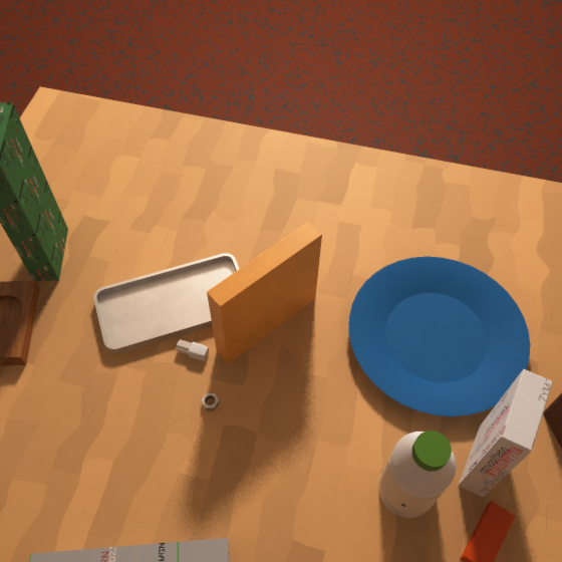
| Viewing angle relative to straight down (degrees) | 33 |
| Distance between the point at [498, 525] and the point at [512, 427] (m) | 0.137 |
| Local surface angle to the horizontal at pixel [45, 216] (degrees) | 90 |
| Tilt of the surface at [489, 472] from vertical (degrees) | 0 |
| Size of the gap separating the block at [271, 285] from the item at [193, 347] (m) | 0.008 |
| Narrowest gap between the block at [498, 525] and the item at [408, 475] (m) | 0.043 |
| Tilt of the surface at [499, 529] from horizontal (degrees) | 0 |
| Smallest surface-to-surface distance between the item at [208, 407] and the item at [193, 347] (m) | 0.040 |
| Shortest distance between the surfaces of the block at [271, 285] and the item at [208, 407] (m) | 0.039 |
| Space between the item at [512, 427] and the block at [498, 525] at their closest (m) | 0.007 |
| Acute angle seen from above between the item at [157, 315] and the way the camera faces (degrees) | 70 |
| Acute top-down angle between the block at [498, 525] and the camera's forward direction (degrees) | 34 |
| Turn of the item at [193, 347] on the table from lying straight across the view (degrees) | 18 |
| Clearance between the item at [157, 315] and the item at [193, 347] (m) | 0.009 |
